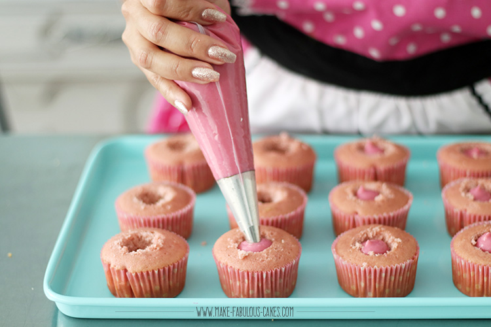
Can you tell how far pixel (465, 4) is from the camera? Answer in inches. -> 31.6 inches
Depth of the pink cupcake liner at (258, 280) from the viewer? Answer in inches. -> 26.6 inches
please estimate depth for the piping bag
Answer in inches. -> 24.4 inches
Check whether the distance from the camera to the cupcake with hole in center at (257, 263) exceeds 14 inches. -> yes
What's the distance from my viewpoint to the metal piping tip? Answer in inches. -> 25.7 inches
How far do you reckon the dollop of pink filling at (255, 246) is from the cupcake with hole in center at (257, 263)? Answer in inches. -> 0.8 inches
What depth would a depth sensor at the camera report for pixel (388, 206)? Answer in inches. -> 30.4 inches
